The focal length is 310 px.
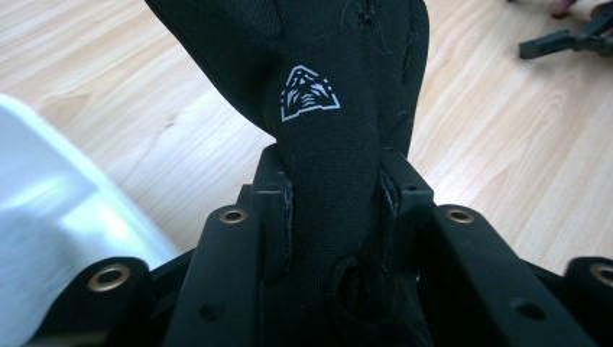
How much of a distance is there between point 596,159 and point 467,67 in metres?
0.15

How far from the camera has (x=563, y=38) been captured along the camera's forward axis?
0.30m

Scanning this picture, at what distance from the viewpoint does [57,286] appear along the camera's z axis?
7.86 inches

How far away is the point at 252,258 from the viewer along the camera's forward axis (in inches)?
2.46

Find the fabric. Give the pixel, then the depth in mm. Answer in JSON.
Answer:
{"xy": [326, 123], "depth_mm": 89}

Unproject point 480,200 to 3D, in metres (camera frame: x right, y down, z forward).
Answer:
(0.150, 0.023, 0.270)

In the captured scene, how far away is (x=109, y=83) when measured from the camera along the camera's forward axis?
0.25m

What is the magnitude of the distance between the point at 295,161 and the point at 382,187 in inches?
1.03

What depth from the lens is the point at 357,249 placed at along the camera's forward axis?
8.5 centimetres

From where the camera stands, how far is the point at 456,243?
0.07 metres

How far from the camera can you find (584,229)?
10.90 inches

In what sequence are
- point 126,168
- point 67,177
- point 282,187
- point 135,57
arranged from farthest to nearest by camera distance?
point 135,57
point 126,168
point 67,177
point 282,187

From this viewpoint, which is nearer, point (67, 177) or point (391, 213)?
point (391, 213)

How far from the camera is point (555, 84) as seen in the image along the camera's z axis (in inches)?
12.99

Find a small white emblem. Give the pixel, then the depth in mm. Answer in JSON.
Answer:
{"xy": [308, 93], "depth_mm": 92}

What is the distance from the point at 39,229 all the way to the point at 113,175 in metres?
0.06

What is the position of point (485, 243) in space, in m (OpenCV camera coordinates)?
(0.038, 0.015, 0.067)

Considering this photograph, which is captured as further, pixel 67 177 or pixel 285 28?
pixel 67 177

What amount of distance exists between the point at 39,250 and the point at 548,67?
486 mm
